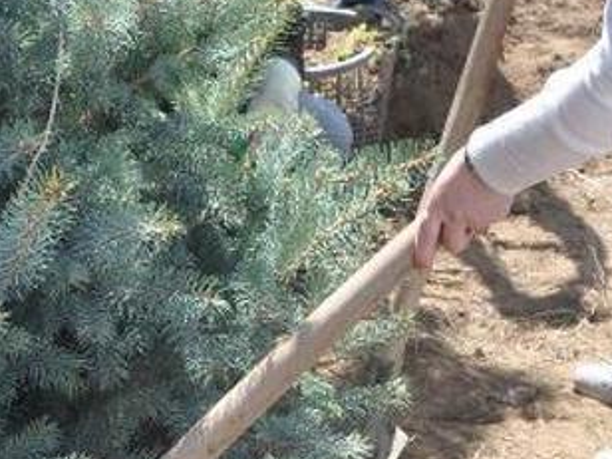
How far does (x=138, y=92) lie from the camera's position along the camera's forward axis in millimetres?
2123

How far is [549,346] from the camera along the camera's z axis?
12.2 feet

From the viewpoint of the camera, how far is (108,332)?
1943 millimetres

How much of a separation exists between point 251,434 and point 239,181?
0.32 meters

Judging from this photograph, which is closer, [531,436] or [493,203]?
[493,203]

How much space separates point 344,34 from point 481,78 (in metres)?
1.30

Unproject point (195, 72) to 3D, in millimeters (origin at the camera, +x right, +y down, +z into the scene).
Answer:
(-142, -203, 2174)

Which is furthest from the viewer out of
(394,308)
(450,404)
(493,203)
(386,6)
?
(386,6)

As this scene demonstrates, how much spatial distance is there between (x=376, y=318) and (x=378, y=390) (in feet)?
0.34

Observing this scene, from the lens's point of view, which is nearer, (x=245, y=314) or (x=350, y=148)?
(x=245, y=314)

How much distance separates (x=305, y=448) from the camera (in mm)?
2179

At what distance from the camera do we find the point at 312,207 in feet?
7.11

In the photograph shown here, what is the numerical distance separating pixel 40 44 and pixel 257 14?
0.36 m

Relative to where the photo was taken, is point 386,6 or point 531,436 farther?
point 386,6

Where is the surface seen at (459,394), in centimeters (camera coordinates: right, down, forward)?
(32, 34, 353)

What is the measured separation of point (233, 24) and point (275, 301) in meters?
0.38

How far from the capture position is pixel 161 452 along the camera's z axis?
2.14 metres

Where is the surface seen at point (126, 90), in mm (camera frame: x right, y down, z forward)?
(-222, -172, 2080)

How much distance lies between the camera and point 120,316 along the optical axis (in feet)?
6.54

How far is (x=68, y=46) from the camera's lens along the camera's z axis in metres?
1.99

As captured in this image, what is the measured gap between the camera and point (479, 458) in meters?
3.33

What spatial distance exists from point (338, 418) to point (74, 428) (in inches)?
17.8

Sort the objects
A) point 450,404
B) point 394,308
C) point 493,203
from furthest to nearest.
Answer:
1. point 450,404
2. point 394,308
3. point 493,203
